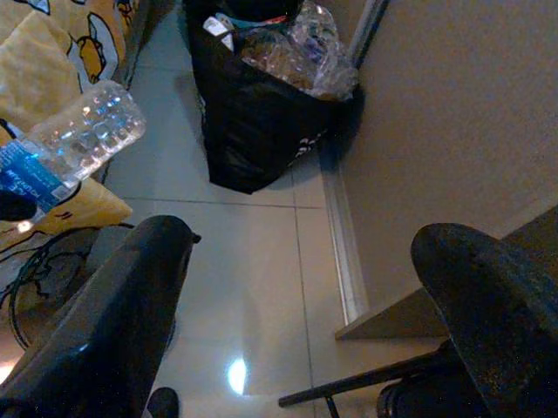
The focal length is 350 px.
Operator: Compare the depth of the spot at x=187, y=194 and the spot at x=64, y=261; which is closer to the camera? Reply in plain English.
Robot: That's the spot at x=64, y=261.
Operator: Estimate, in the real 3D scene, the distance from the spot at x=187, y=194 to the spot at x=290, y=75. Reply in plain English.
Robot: approx 423 millimetres
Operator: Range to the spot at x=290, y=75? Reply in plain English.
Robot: Its depth is about 823 millimetres.
